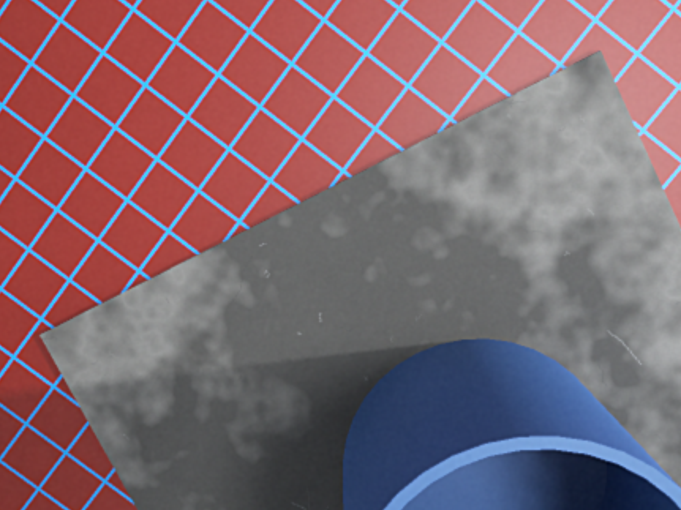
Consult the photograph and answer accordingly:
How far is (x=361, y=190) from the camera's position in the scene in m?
0.30

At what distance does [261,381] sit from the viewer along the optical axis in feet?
1.02

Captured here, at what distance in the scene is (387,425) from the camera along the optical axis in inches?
10.30

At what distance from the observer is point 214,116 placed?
0.30 m

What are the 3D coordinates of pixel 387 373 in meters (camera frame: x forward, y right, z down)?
(0.309, 0.015, 0.039)

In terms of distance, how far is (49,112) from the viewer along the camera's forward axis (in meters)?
0.30

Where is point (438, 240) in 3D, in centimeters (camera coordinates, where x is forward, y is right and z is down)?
(30.4, 3.1, -0.4)

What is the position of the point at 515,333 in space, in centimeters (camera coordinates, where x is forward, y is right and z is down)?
(30.8, 5.6, 2.6)

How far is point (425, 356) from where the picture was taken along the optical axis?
0.30 metres

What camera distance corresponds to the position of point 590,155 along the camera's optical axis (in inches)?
11.84

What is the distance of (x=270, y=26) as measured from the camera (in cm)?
29.7

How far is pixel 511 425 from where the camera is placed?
8.64 inches
